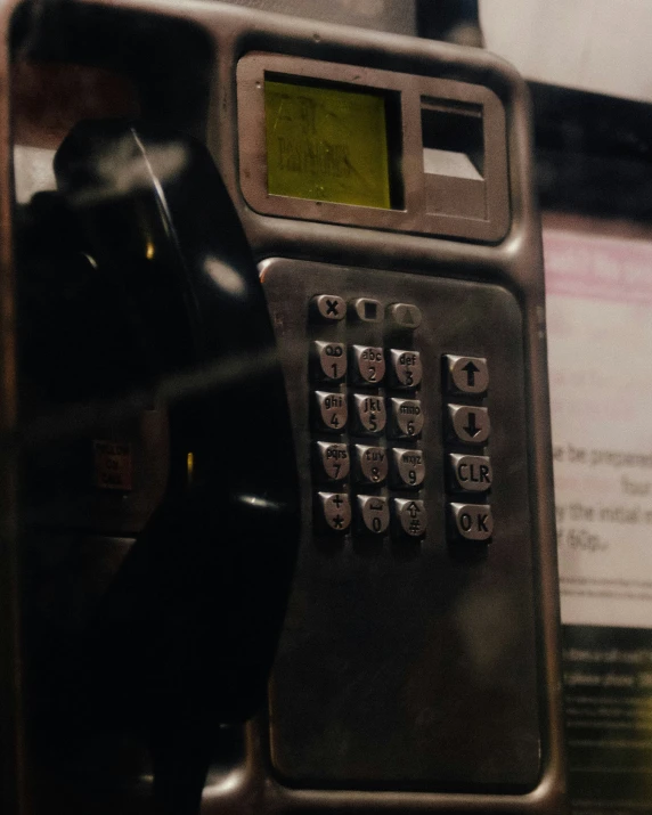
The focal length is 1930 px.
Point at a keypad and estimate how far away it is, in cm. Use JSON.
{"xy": [393, 426], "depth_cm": 76.0}
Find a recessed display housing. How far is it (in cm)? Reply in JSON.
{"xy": [372, 148], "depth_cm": 79.3}
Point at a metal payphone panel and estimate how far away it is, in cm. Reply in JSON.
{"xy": [405, 561], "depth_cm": 75.1}
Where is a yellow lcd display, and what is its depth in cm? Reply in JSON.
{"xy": [326, 145], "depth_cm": 78.5}
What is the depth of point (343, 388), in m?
0.754
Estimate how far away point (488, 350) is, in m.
0.789
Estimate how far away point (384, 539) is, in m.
0.749
